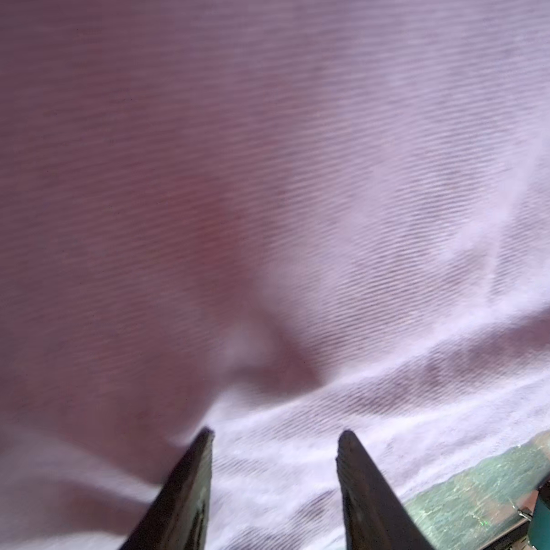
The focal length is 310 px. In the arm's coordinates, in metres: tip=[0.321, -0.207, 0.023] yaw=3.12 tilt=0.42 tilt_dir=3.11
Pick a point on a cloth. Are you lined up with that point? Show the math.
Cloth: at (349, 281)
Going straight down, the gripper lands at: (263, 421)
Error right in the picture ≈ 0.024 m
Error up in the picture ≈ 0.048 m
Picture right, in the arm's axes = (cos(yaw), sin(yaw)) = (cos(3.12), sin(3.12)) = (-1.000, 0.022)
Picture up, in the arm's axes = (-sin(yaw), cos(yaw)) = (-0.022, -1.000)
Move = error right × picture right + error up × picture up = 0.024 × (-1.000, 0.022) + 0.048 × (-0.022, -1.000) = (-0.025, -0.047) m
Goal = tip + move = (0.321, -0.207) + (-0.025, -0.047) = (0.296, -0.254) m
Distance to move = √((-0.025)² + (-0.047)²) = 0.053 m
Lined up (within 0.02 m)? 0.053 ≥ 0.02, so no
